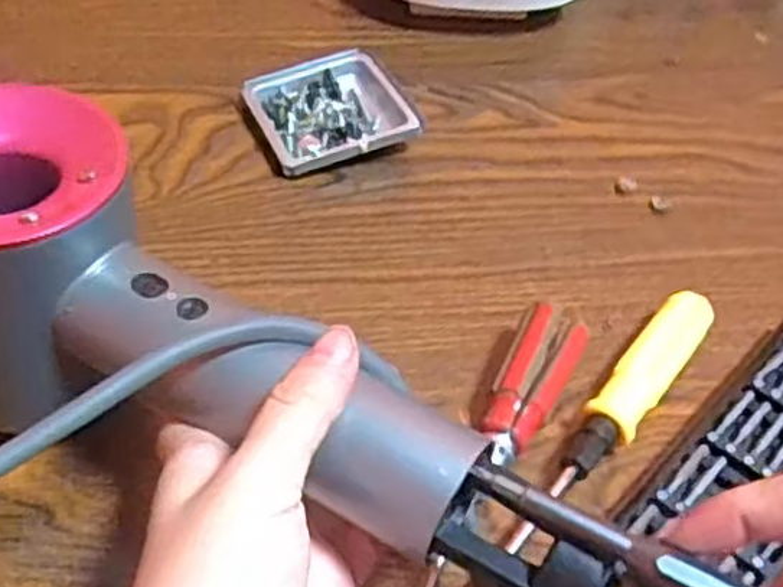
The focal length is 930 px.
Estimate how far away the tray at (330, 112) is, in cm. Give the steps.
Endpoints: (260, 132), (398, 87)
Actual span ~ 7.0 cm
Span in pixels = sqrt((398 - 260)**2 + (132 - 87)**2) = 145 px
Depth = focal length * actual span / span in pixels = 930 * 7.0 / 145 = 44.9 cm
